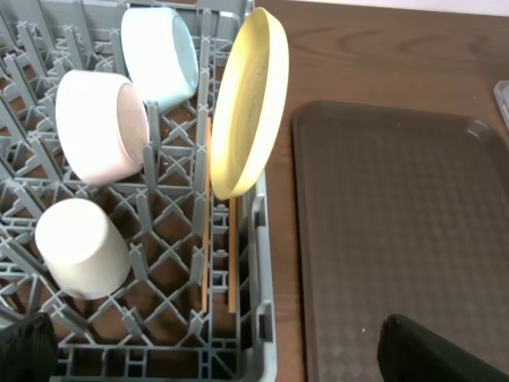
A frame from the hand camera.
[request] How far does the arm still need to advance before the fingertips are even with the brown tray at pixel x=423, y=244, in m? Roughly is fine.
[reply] 0.30
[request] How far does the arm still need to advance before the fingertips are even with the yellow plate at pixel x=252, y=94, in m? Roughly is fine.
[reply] 0.34
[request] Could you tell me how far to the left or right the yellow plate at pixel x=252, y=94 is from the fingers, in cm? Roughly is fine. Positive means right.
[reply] +4
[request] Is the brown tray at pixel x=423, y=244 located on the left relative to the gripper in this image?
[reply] no
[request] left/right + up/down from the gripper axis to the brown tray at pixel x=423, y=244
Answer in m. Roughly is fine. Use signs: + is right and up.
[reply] +0.25, -0.16
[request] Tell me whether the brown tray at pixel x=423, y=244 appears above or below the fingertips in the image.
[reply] above
